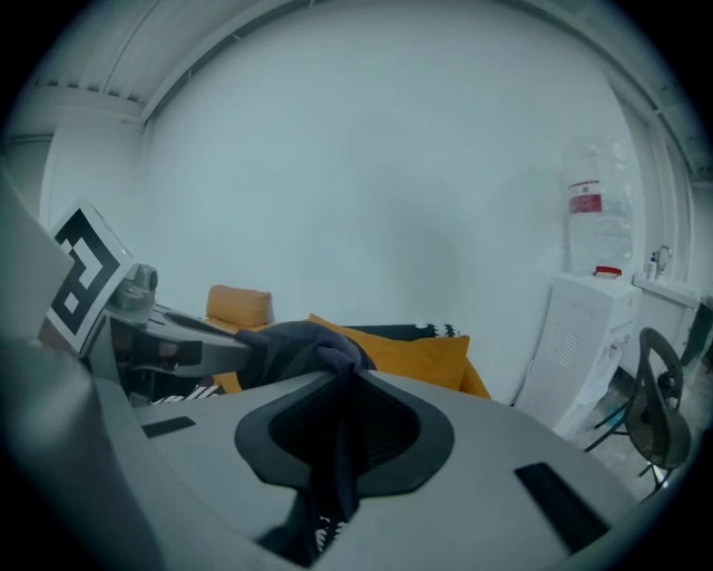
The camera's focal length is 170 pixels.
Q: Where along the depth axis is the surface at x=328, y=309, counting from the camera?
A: 668 millimeters
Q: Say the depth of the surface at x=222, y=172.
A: 610 millimeters
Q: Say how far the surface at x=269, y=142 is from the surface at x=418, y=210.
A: 677 millimeters
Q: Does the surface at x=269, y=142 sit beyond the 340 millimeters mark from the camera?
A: Yes
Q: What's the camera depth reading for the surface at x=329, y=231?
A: 593 millimeters
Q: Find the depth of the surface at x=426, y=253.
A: 546 millimeters
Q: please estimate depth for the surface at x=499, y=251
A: 483 millimeters
